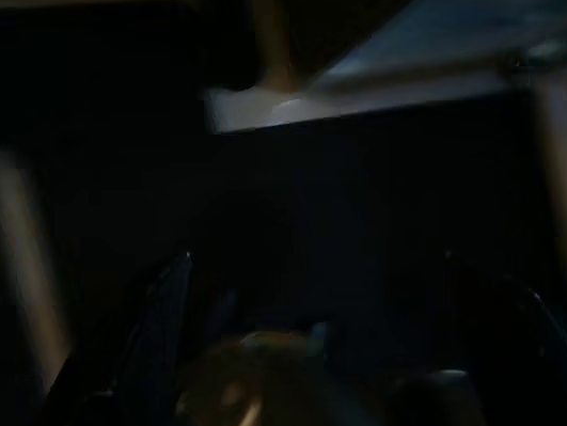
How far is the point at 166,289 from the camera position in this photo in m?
0.089

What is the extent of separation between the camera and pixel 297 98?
644mm

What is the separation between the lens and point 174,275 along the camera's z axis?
3.81 inches

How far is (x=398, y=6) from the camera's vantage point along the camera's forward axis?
1.147 feet

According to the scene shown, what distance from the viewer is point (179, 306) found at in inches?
3.93

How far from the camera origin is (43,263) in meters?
0.521

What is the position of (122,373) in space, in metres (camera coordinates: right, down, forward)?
(-0.026, 0.026, 0.069)

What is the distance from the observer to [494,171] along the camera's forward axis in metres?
0.773

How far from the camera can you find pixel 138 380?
0.073m

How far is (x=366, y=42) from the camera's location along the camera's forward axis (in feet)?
1.444

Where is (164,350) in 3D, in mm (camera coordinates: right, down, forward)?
(-23, 27, 85)
